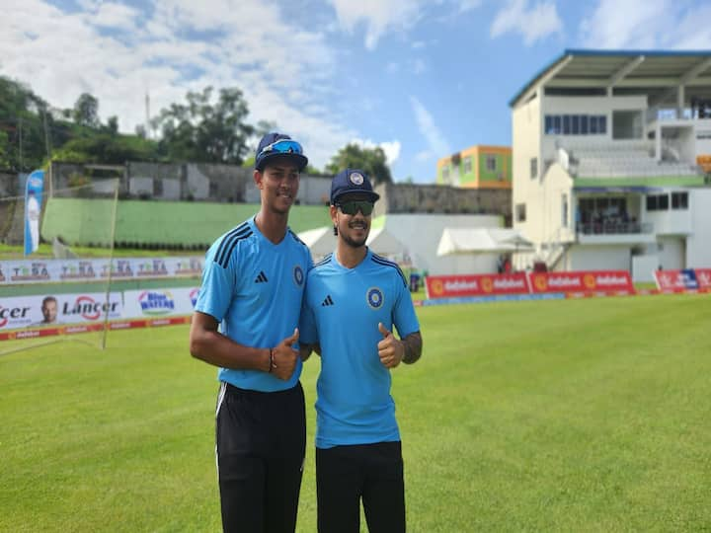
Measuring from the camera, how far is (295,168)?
3053mm

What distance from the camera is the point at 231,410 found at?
2.86m

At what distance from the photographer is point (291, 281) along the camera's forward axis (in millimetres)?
3000

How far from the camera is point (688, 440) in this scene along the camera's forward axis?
6035 millimetres

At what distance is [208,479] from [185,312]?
15265 mm

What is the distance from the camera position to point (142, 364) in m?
11.0

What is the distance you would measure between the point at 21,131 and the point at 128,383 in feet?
15.8

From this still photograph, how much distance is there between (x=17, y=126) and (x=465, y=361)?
9.58 metres

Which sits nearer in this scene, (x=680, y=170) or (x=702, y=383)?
(x=702, y=383)

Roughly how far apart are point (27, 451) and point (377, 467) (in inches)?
208

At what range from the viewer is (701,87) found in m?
48.1

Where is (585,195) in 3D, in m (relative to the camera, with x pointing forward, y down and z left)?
(43.16, -6.12, -19.89)

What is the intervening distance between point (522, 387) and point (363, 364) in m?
6.60

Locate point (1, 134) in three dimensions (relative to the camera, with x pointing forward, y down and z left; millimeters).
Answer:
(8031, -2125, 5706)

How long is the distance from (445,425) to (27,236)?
28.1ft

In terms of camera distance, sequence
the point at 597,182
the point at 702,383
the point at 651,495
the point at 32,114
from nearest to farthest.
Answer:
the point at 651,495
the point at 702,383
the point at 32,114
the point at 597,182

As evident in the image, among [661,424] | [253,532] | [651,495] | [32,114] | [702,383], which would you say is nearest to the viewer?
[253,532]

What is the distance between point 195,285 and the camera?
21.5 meters

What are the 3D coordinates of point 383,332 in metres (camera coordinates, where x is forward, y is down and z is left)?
(2.92, 0.38, -0.16)

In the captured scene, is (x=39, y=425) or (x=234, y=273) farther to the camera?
(x=39, y=425)

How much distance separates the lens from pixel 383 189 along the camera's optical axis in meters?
46.0

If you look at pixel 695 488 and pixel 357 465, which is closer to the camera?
pixel 357 465

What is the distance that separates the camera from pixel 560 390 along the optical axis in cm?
848
